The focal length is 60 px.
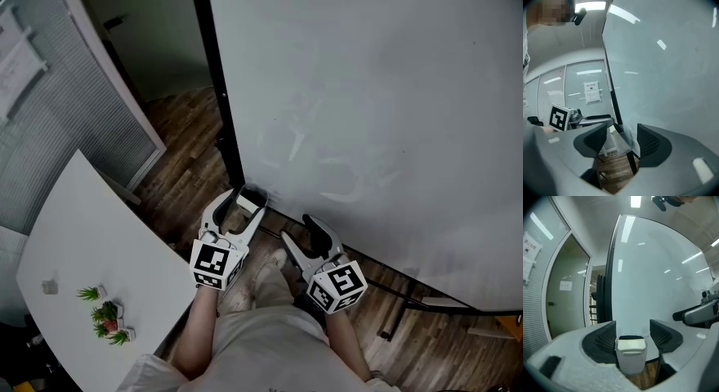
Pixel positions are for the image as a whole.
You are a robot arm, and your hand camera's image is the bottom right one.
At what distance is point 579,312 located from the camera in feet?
4.028

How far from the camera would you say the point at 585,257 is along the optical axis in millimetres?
1313

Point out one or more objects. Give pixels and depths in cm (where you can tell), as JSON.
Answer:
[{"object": "box", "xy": [632, 360]}, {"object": "eraser", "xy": [631, 342], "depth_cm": 9.0}]

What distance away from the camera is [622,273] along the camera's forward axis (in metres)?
0.164

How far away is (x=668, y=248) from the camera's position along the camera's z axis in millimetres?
174

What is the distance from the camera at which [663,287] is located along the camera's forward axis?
157 mm

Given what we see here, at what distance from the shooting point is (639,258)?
170 mm

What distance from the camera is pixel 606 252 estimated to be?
1.612 meters

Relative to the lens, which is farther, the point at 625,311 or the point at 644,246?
the point at 644,246

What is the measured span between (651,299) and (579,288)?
61.36 inches

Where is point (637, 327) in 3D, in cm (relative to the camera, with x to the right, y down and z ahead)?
(4.5, 9.5, 14.6)

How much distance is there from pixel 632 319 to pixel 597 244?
2395 mm

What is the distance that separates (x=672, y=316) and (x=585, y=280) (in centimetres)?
172.5

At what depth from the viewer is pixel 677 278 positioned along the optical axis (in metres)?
0.158

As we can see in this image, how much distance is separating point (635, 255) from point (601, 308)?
19.4 centimetres

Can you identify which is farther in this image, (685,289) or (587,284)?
(587,284)

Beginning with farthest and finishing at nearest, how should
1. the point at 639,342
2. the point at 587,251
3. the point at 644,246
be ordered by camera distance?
the point at 587,251 → the point at 644,246 → the point at 639,342

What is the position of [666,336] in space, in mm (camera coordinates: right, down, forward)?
(47, 48, 42)
